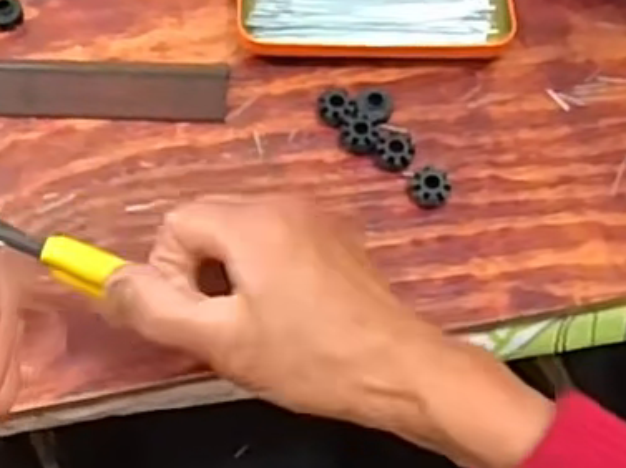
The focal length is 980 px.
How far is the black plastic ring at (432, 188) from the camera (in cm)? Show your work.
Endpoints: (406, 188), (452, 188)
Actual size ≈ 2.3 cm
Apparent size = 452 − 406 = 46 px
Depth = focal length × actual size / apparent size = 980 × 2.3 / 46 = 49.0 cm
